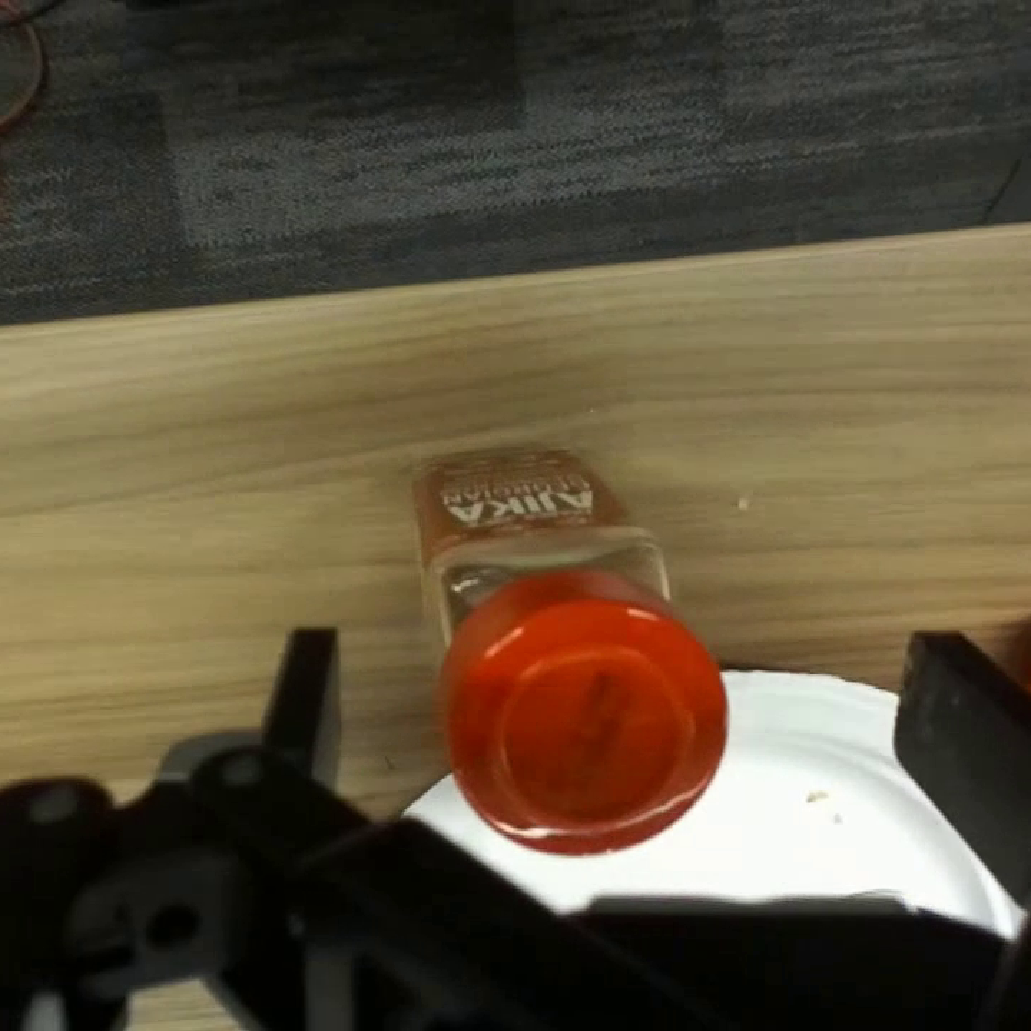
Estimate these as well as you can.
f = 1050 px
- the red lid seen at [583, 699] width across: 41 millimeters.
